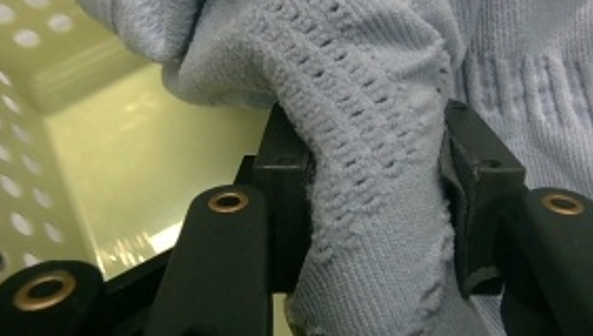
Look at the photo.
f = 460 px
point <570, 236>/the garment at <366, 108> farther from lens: garment at <366, 108>
